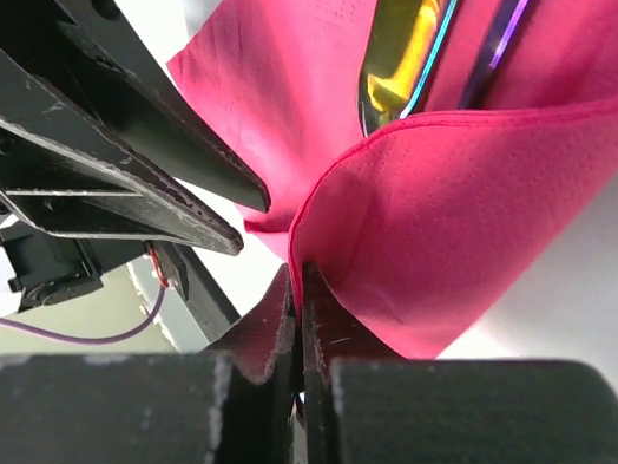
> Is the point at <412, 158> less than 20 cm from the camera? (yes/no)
yes
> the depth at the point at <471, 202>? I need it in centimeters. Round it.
around 10 cm
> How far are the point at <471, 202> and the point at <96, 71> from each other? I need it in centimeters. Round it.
around 13 cm
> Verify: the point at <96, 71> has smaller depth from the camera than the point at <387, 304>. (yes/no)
no
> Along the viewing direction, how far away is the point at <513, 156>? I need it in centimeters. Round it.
around 9 cm
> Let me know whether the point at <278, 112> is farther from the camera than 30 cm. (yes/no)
no
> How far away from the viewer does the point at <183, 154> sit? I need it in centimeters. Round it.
around 17 cm
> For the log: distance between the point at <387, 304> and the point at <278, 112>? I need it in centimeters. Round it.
around 8 cm
